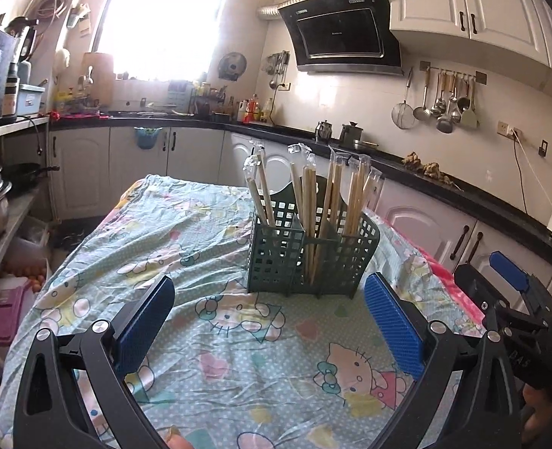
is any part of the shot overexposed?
Yes, the window at the back is blown out to white.
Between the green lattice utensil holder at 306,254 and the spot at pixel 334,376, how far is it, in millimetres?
162
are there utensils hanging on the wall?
Yes, several metal utensils hang from a rail on the right wall.
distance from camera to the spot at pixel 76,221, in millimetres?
1118
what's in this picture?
A kitchen seen past a gripper's blue-padded fingers, with a dark green basket of plastic-wrapped sticks on a table covered in a cartoon-print cloth.
